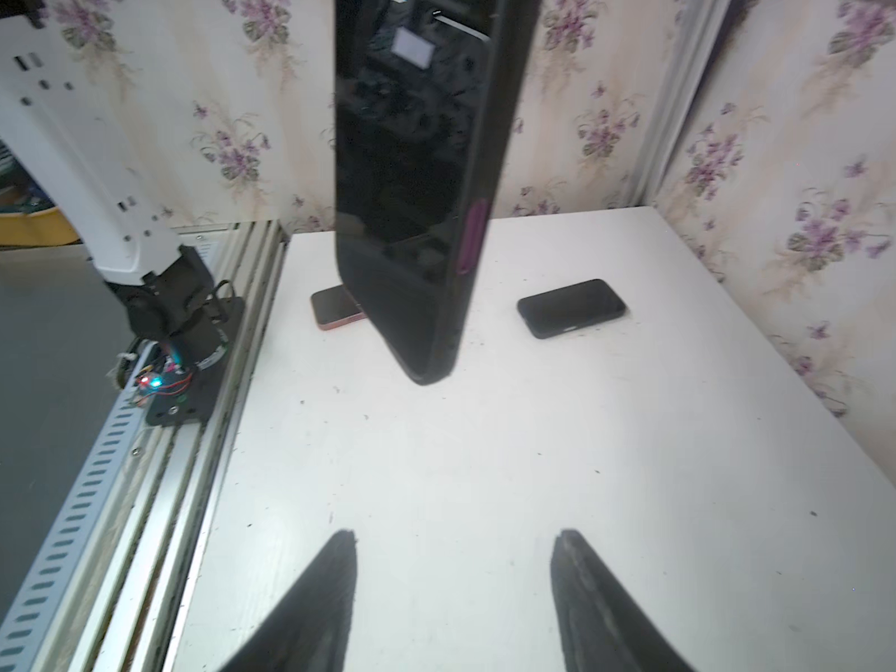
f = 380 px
Up or down, going by the wrist camera, to point the end effector at the black phone at pixel <430, 61>? Tell me briefly.

Move up in the image.

How far sideways must you move the gripper to be aligned with the black phone at pixel <430, 61> (millimetres)? Tell me briefly.

Around 3 millimeters left.

What's the approach-axis offset to the black phone at pixel <430, 61> from the fingertips (millimetres)? Tell me briefly.

Close to 36 millimeters.

